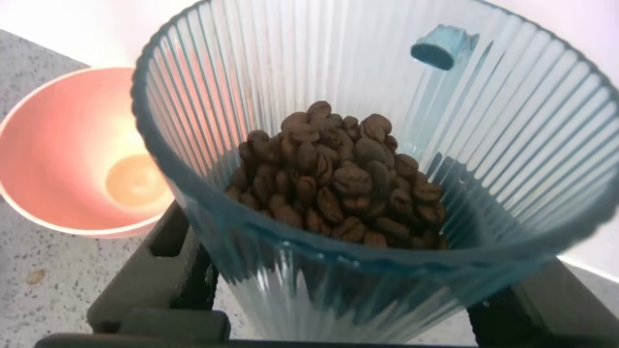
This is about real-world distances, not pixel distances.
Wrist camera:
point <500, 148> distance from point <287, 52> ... 3.5 inches
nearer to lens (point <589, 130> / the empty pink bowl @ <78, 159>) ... Point <589, 130>
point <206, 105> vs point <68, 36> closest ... Point <206, 105>
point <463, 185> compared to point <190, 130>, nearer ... Point <190, 130>
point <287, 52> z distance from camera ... 5.0 inches
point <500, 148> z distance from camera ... 4.2 inches
